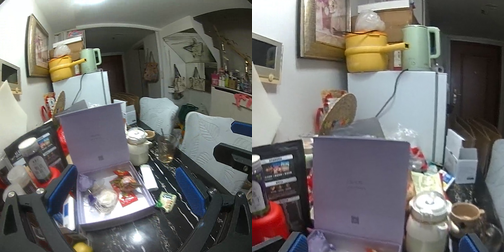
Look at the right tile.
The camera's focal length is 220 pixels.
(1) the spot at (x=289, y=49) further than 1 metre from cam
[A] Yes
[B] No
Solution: [B]
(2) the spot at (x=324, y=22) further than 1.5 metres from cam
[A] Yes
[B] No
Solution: [B]
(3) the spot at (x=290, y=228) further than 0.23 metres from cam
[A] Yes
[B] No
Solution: [A]
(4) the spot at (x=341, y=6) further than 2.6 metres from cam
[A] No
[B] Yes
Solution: [A]
